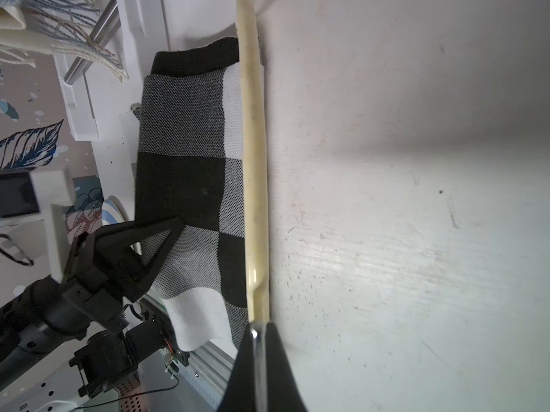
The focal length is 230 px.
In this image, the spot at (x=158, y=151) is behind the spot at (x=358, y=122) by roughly 6 centimetres.
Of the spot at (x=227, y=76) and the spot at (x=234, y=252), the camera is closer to the spot at (x=227, y=76).
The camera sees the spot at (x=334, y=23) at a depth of 16 centimetres.
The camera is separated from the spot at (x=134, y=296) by 21 centimetres.
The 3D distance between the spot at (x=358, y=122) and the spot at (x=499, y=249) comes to 11 centimetres.
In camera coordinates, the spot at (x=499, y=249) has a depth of 14 centimetres.
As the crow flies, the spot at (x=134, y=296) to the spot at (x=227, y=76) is 21 centimetres.
